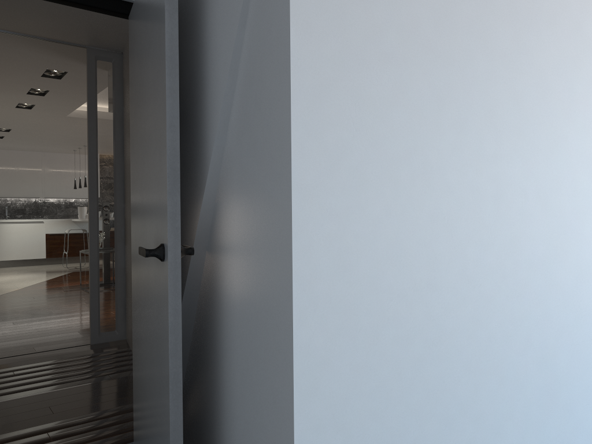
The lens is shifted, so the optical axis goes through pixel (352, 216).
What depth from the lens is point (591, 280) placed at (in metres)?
1.77

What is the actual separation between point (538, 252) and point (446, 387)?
21.0 inches

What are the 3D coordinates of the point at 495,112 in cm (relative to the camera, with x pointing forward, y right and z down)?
(153, 43, -31)

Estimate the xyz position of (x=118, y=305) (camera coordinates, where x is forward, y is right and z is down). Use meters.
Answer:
(4.42, -2.02, 0.77)

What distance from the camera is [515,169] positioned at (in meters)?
1.57

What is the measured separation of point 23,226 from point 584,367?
11.9m

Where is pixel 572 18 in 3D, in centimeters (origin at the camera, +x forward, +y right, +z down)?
(171, 74, -67)

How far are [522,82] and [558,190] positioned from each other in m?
0.37

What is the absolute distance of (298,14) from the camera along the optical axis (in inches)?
47.0

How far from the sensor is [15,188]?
11.0m

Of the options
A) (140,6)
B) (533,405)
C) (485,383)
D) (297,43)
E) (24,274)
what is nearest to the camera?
(297,43)

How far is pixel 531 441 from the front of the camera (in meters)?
1.61

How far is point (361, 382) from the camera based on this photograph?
1286 millimetres

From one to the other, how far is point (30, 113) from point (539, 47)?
7411mm

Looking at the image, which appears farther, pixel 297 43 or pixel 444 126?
pixel 444 126

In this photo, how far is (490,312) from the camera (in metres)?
1.52

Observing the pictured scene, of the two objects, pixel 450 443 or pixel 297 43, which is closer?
pixel 297 43

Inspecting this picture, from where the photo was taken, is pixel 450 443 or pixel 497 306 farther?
pixel 497 306

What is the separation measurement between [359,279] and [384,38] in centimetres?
63

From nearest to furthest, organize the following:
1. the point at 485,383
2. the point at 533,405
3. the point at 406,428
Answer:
the point at 406,428 → the point at 485,383 → the point at 533,405

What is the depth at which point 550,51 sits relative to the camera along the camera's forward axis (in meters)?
1.66

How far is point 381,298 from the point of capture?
51.8 inches

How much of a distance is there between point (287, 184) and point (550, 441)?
1.23 m
